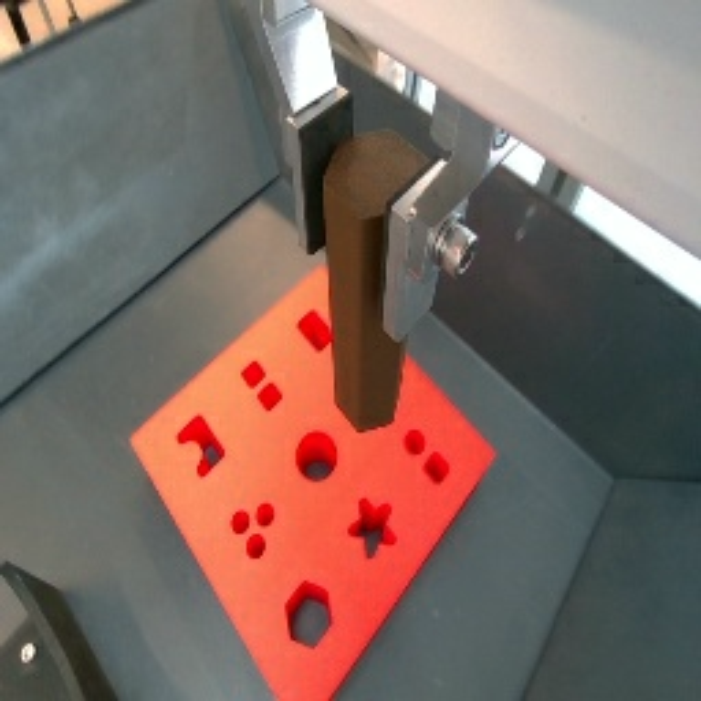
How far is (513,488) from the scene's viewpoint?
0.418 m

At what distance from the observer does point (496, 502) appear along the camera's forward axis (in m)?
0.412

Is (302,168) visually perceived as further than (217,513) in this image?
No

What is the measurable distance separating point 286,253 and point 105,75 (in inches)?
9.74

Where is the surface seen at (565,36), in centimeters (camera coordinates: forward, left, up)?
(6.1, -3.2, 3.4)

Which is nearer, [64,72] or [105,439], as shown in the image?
[105,439]

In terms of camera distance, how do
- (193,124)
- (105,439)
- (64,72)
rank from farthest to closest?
(193,124)
(64,72)
(105,439)

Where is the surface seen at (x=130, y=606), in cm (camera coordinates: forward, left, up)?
(36.2, 18.2, -16.5)

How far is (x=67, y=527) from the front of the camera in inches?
15.25

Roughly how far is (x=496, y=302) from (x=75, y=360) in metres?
0.452

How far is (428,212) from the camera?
4.40 inches

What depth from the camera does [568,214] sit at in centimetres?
35.2

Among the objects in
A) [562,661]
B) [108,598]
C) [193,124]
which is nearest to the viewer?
[562,661]

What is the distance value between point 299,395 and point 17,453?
28.3 centimetres

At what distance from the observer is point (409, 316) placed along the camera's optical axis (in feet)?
0.465

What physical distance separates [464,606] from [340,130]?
339mm

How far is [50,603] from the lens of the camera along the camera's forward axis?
0.327 meters

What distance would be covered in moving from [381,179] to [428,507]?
10.61 inches

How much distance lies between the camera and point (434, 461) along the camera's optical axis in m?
0.384

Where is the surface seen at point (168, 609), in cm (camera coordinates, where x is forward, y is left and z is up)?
(36.2, 14.9, -16.6)

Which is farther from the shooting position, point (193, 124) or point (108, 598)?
point (193, 124)

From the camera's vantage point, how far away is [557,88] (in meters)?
0.065

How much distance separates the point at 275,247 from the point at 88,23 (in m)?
0.269
